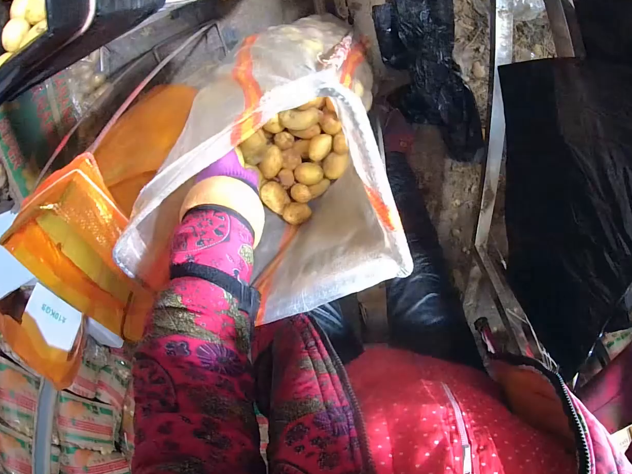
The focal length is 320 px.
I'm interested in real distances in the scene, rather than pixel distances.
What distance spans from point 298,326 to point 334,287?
0.280 feet

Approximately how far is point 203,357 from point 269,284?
185mm

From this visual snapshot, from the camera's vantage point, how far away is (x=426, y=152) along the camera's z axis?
86.9cm

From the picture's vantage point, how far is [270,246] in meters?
0.530

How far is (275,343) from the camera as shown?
0.409 m

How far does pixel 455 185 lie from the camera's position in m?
0.971

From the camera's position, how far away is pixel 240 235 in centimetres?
33.9

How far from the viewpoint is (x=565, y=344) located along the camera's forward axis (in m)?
0.356

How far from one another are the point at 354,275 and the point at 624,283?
32.4 cm

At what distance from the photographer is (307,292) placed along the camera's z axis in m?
0.354

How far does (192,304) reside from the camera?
0.870ft

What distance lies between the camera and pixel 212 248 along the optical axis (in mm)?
309

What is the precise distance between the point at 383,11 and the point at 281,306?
2.232 feet

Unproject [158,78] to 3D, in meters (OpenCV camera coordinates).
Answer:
(-0.465, -0.429, 0.730)

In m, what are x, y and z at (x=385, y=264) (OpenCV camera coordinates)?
(0.065, 0.026, 0.293)

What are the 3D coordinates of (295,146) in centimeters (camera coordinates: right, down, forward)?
(-4.0, -15.7, 54.5)
